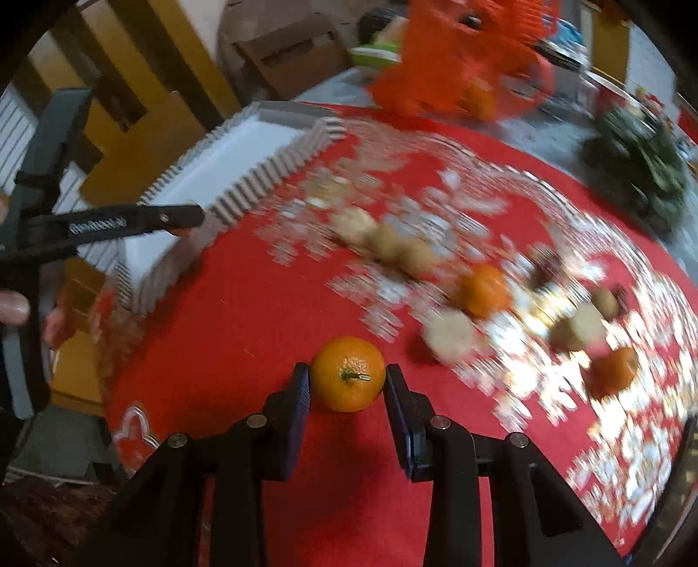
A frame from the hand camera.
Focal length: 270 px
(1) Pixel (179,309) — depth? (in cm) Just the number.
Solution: 23.6
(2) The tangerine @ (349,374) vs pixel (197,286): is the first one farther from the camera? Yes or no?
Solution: no
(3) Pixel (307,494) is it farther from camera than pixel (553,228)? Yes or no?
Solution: no
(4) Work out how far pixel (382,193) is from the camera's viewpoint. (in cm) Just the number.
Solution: 22.6
